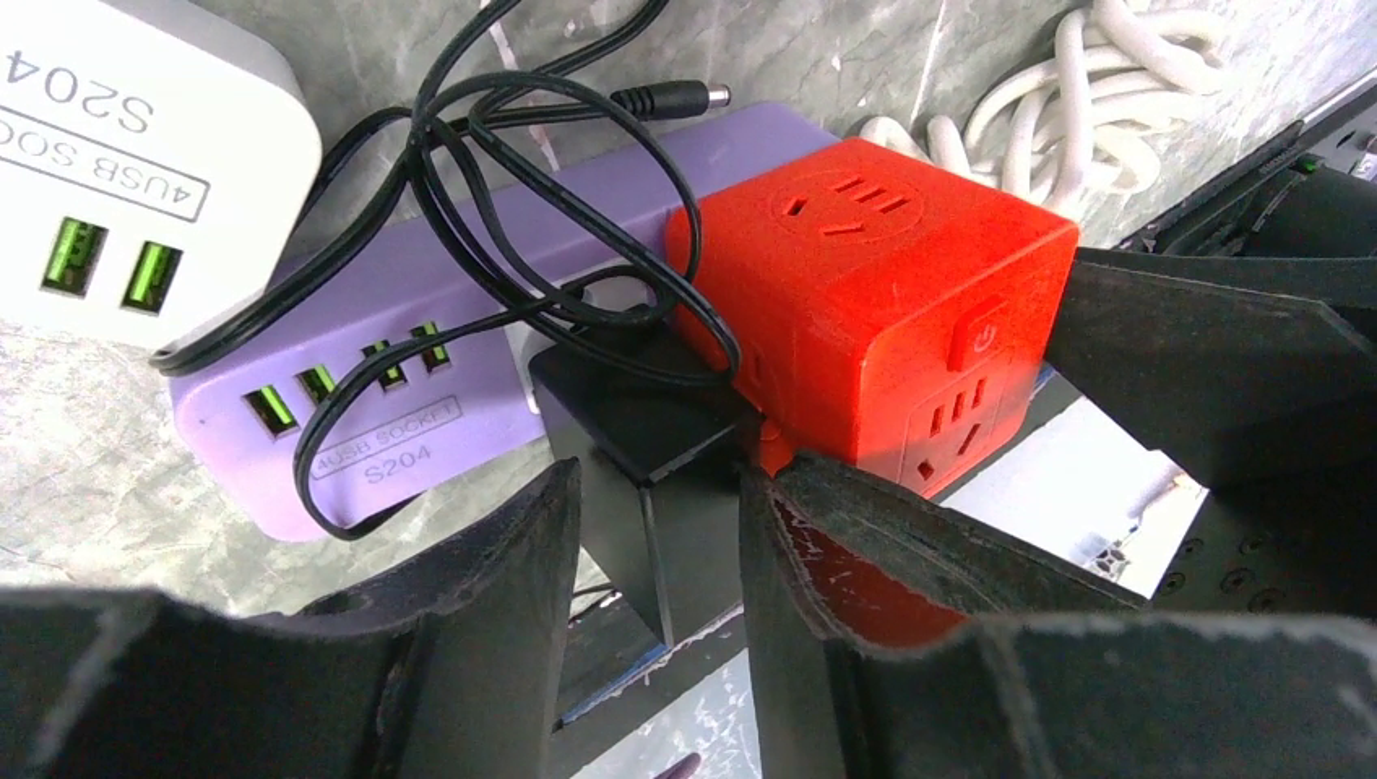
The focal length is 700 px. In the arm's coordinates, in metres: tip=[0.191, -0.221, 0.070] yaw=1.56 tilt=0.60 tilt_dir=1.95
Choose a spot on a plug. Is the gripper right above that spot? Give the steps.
Plug: pixel (650, 430)
Going straight down, the gripper lands at: (658, 476)
Error right in the picture ≈ -0.003 m
Error up in the picture ≈ 0.016 m
Picture right, in the arm's axes = (cos(yaw), sin(yaw)) = (cos(1.56), sin(1.56)) = (0.011, 1.000)
Picture up, in the arm's axes = (-sin(yaw), cos(yaw)) = (-1.000, 0.011)
Move = error right · picture right + error up · picture up = -0.003 · (0.011, 1.000) + 0.016 · (-1.000, 0.011) = (-0.016, -0.003) m
New position = tip + move = (0.191, -0.221) + (-0.016, -0.003) = (0.175, -0.224) m
Distance to move = √((-0.016)² + (-0.003)²) = 0.016 m
Lined up (within 0.02 m)? 0.016 < 0.02, so yes
